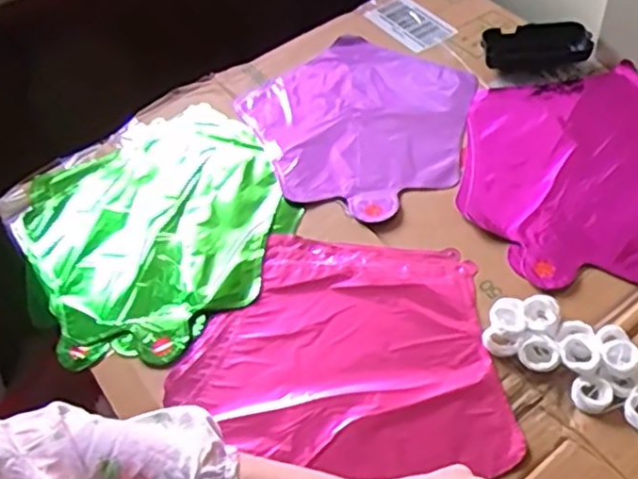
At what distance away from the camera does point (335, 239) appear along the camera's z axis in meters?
0.584

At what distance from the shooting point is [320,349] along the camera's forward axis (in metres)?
0.517

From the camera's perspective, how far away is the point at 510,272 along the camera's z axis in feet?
1.771

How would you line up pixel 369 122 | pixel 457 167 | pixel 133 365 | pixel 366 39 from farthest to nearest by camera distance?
1. pixel 366 39
2. pixel 369 122
3. pixel 457 167
4. pixel 133 365

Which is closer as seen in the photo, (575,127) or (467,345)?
(467,345)

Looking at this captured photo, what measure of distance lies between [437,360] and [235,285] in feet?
0.591

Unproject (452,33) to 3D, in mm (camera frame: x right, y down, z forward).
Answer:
(157, -242, 767)

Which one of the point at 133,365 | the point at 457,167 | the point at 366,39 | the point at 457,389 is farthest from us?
the point at 366,39

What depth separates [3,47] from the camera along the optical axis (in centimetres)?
108.6

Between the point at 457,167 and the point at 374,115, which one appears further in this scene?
the point at 374,115

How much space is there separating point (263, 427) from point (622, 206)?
0.361m

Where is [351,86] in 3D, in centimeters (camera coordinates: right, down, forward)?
(3.5, -16.8, 72.2)

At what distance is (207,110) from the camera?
722mm

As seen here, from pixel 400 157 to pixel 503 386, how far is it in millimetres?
249

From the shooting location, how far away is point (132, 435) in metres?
0.392

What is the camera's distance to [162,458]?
383mm

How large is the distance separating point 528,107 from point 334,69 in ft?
0.724

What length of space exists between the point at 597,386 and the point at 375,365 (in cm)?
16.1

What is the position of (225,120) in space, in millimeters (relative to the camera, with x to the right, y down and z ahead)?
(-99, -127, 710)

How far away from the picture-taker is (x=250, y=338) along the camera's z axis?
0.533m

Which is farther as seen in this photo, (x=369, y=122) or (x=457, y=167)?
(x=369, y=122)

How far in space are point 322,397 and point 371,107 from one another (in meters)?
0.339

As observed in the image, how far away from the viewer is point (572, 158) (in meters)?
0.611
